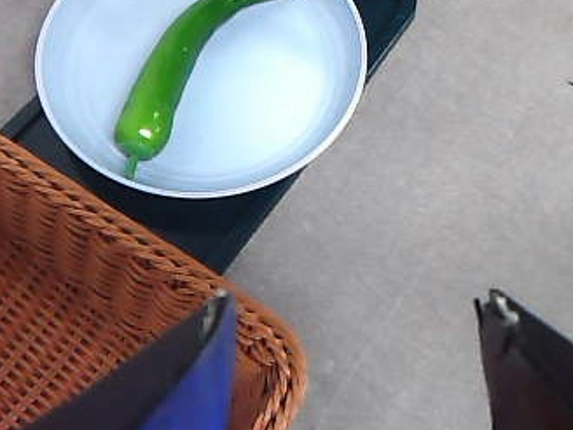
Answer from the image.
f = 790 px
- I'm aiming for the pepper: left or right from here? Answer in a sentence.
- For the pepper, it's left.
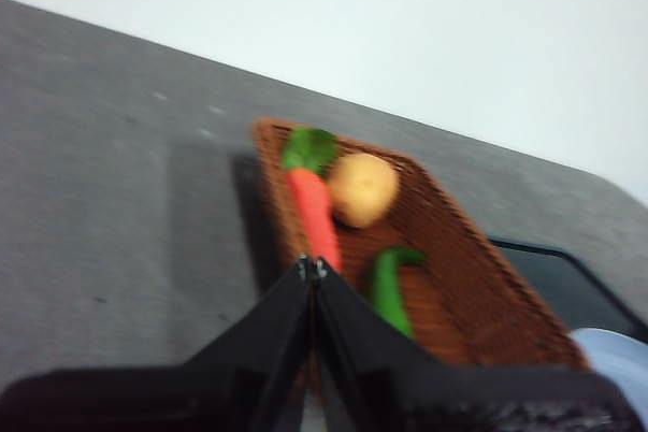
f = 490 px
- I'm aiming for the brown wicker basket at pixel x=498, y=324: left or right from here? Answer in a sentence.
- For the brown wicker basket at pixel x=498, y=324, it's right.
